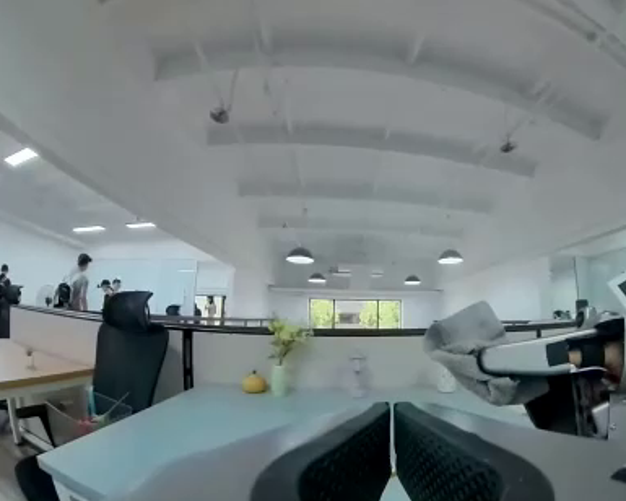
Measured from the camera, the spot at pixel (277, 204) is 555.8 cm away.
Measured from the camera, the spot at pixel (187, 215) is 363.3 cm away.
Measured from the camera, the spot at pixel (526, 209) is 349.6 cm away.
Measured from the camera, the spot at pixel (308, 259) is 465.1 cm away.
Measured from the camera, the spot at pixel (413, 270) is 605.0 cm away.
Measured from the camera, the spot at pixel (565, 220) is 252.1 cm away.
